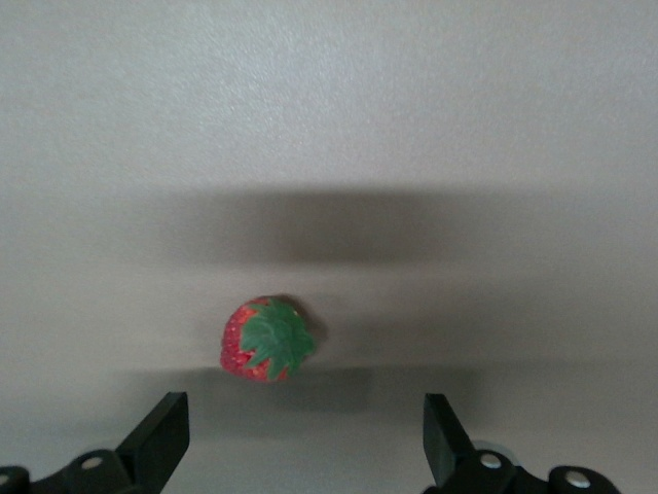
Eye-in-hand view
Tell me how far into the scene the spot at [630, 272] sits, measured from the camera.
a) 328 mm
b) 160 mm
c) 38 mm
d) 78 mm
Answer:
b
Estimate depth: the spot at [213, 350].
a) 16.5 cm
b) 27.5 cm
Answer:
a
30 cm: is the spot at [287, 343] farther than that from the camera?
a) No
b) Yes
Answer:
a
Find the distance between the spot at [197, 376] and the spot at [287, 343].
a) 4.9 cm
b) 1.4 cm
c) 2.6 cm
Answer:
a
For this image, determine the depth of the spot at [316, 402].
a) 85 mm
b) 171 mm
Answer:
b
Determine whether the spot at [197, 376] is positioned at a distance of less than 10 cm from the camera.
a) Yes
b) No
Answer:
b
